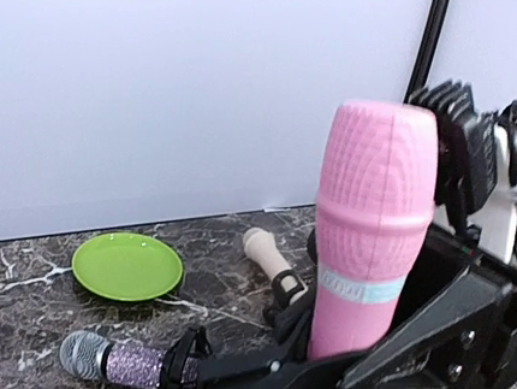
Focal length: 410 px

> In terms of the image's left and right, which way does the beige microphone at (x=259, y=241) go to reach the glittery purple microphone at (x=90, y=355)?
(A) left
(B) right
A
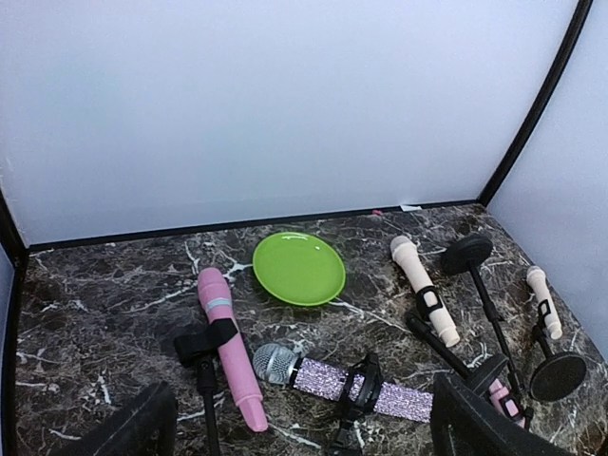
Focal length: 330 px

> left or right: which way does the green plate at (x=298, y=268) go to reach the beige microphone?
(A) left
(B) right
B
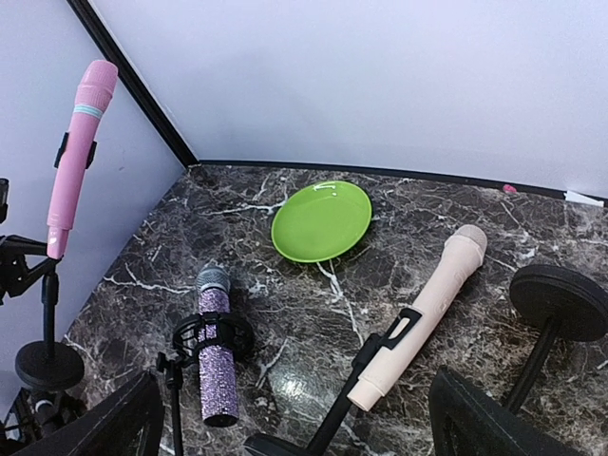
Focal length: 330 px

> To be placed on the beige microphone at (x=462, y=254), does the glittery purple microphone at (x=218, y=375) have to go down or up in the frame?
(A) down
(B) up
B
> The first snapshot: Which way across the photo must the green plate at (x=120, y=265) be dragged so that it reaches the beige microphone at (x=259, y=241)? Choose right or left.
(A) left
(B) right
B
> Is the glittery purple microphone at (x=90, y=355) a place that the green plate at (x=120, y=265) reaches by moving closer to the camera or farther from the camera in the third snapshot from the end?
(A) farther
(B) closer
B
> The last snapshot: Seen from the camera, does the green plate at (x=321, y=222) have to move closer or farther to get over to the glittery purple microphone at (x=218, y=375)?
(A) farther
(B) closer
B
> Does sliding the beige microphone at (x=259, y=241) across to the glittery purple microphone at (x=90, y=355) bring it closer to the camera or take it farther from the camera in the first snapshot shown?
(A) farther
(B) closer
B
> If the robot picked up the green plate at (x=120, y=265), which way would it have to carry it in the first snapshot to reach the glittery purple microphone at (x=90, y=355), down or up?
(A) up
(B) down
B
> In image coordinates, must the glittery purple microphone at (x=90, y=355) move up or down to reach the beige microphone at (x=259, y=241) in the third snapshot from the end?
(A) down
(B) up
B
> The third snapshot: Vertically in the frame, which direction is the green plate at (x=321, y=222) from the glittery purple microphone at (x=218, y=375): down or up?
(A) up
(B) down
A
